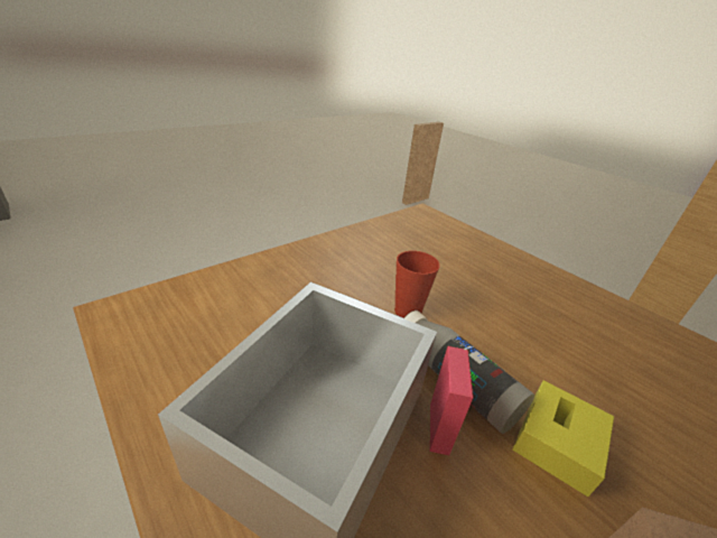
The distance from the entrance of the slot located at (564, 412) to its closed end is 24 mm.
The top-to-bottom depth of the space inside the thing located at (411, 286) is 73 mm.
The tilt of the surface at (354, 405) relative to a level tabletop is 0 degrees.
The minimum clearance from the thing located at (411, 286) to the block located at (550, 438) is 147 mm.
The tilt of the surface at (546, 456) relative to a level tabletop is 90 degrees.
